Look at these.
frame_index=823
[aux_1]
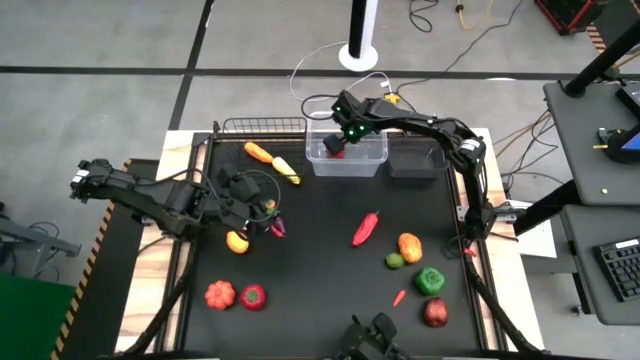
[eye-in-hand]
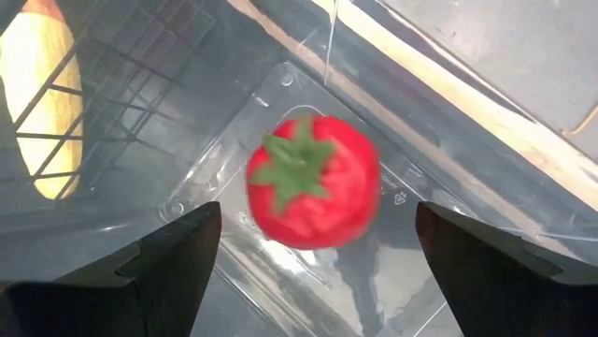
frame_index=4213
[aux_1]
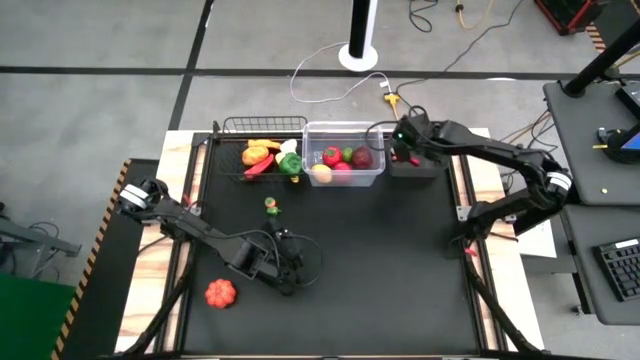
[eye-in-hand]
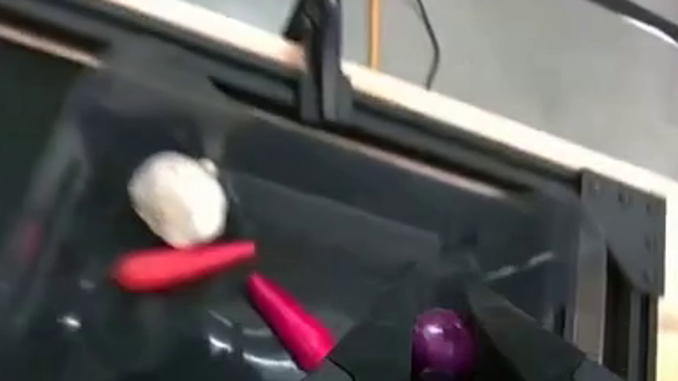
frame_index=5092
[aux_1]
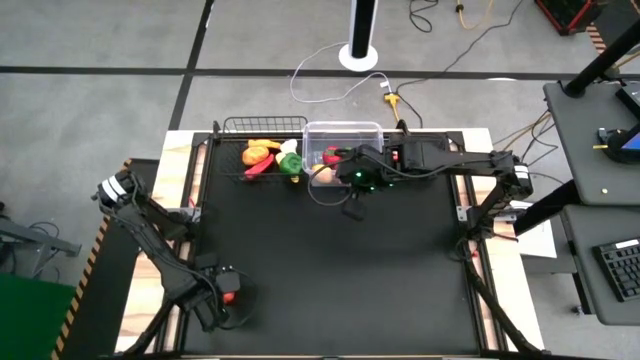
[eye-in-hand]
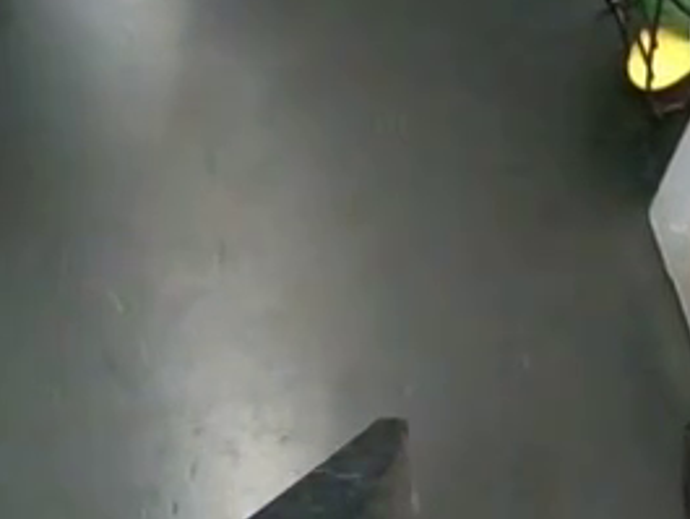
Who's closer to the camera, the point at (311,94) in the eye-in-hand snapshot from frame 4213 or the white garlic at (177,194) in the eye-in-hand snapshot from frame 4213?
Depth-wise, of the point at (311,94) in the eye-in-hand snapshot from frame 4213 and the white garlic at (177,194) in the eye-in-hand snapshot from frame 4213, the nearer is the white garlic at (177,194) in the eye-in-hand snapshot from frame 4213.

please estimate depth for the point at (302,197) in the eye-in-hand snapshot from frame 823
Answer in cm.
The point at (302,197) in the eye-in-hand snapshot from frame 823 is at a depth of 13.0cm.

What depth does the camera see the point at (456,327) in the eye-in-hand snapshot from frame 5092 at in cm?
The point at (456,327) in the eye-in-hand snapshot from frame 5092 appears at a camera distance of 35.2cm.

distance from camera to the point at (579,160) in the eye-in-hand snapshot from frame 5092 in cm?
Relative to the camera, the point at (579,160) in the eye-in-hand snapshot from frame 5092 sits at a depth of 36.8cm.

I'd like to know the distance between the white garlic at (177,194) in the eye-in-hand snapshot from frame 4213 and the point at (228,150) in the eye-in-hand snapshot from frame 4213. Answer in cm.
The straight-line distance between the white garlic at (177,194) in the eye-in-hand snapshot from frame 4213 and the point at (228,150) in the eye-in-hand snapshot from frame 4213 is 3.9cm.

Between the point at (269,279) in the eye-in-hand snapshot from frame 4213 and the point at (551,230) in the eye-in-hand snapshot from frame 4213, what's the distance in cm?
From the point at (269,279) in the eye-in-hand snapshot from frame 4213 to the point at (551,230) in the eye-in-hand snapshot from frame 4213 it is 14.8cm.

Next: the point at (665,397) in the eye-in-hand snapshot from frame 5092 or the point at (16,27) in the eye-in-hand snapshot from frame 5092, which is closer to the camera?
Of the point at (665,397) in the eye-in-hand snapshot from frame 5092 and the point at (16,27) in the eye-in-hand snapshot from frame 5092, the shallower in depth is the point at (665,397) in the eye-in-hand snapshot from frame 5092.

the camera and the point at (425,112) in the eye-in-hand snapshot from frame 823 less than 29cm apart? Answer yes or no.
Yes

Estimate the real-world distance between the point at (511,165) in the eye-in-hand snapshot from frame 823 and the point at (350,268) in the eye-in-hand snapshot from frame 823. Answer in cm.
The real-world distance between the point at (511,165) in the eye-in-hand snapshot from frame 823 and the point at (350,268) in the eye-in-hand snapshot from frame 823 is approximately 11.2cm.

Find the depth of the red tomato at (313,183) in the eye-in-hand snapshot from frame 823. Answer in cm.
The red tomato at (313,183) in the eye-in-hand snapshot from frame 823 has a depth from the camera of 13.0cm.

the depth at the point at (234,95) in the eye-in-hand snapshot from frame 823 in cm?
The point at (234,95) in the eye-in-hand snapshot from frame 823 is at a depth of 20.8cm.

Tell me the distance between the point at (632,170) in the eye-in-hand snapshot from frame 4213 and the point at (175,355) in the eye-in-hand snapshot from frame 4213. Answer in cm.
Taking depth into account, the point at (632,170) in the eye-in-hand snapshot from frame 4213 and the point at (175,355) in the eye-in-hand snapshot from frame 4213 are 28.5cm apart.

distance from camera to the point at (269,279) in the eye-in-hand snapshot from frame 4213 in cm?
Along the camera's viewing axis, the point at (269,279) in the eye-in-hand snapshot from frame 4213 is 26.4cm out.

